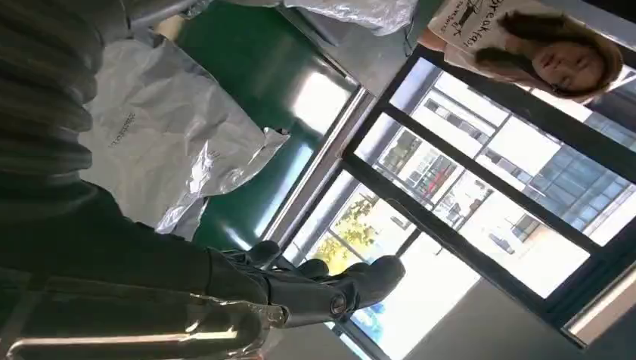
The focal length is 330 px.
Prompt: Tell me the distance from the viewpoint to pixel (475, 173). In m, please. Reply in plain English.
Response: The depth of pixel (475, 173) is 2.658 m.

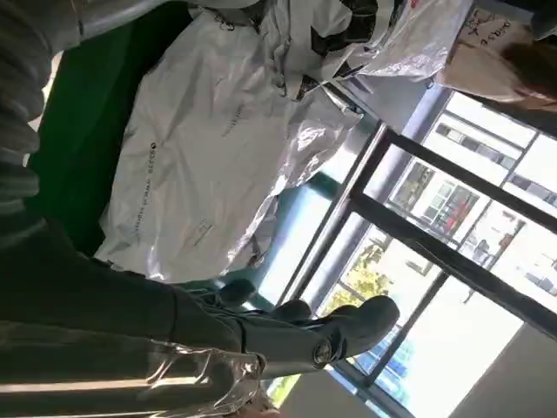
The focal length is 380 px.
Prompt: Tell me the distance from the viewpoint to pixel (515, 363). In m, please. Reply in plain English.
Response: The depth of pixel (515, 363) is 2.541 m.

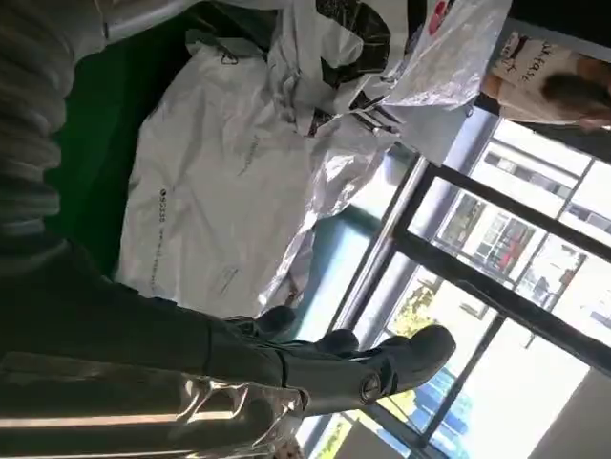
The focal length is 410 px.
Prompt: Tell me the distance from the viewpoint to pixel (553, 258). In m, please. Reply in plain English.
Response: The depth of pixel (553, 258) is 2.609 m.

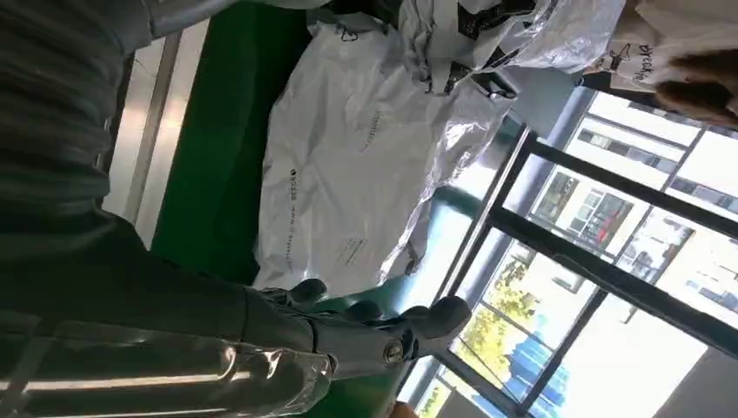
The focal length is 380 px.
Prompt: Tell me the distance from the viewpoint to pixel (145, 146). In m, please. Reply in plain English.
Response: The depth of pixel (145, 146) is 0.276 m.

